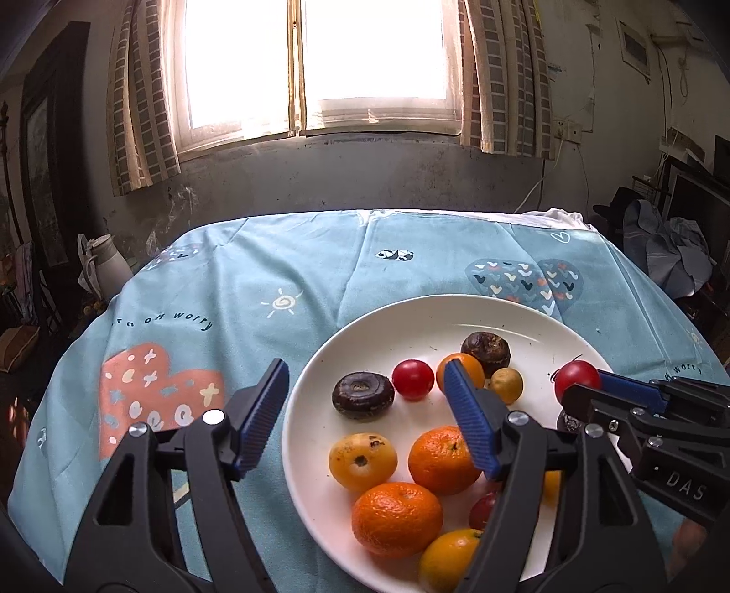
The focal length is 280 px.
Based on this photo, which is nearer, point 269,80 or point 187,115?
point 269,80

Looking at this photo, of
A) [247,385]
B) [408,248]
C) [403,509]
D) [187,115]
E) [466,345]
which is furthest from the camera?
[187,115]

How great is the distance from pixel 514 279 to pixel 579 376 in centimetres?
19.8

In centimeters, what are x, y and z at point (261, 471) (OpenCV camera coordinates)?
(-6.7, 11.7, 14.3)

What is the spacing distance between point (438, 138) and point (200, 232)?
787mm

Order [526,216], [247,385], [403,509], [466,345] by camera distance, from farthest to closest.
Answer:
[526,216] > [466,345] > [247,385] > [403,509]

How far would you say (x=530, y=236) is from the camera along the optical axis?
0.426 metres

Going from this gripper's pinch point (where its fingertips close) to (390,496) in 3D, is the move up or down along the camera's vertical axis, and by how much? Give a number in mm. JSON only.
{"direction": "down", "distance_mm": 65}

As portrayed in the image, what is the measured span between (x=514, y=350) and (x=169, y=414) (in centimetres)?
30.7

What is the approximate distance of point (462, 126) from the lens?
730 millimetres

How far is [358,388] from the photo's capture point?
18.7 centimetres

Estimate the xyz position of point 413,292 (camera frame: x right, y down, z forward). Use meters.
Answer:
(0.050, 0.003, 0.292)

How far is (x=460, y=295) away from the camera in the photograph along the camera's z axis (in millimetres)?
262

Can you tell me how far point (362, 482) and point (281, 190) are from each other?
966mm

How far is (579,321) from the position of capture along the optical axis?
0.241 meters

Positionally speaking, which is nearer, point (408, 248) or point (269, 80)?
point (408, 248)

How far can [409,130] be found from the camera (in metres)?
0.814

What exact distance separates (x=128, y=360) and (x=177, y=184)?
3.119 feet

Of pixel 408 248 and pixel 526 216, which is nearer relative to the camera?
pixel 408 248

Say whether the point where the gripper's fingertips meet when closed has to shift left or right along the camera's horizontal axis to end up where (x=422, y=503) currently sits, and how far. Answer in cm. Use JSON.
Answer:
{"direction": "right", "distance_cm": 2.8}

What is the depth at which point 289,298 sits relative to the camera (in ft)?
0.975

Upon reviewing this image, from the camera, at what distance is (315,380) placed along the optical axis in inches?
7.57

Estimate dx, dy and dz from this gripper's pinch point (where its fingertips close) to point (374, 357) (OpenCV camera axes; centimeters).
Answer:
(0.8, 2.2, 9.6)

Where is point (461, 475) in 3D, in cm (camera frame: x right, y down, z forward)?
(5.3, 10.2, 12.3)

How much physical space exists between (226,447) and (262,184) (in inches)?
39.21

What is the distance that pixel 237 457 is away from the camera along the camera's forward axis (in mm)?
63

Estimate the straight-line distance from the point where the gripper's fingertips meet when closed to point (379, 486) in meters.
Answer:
0.068
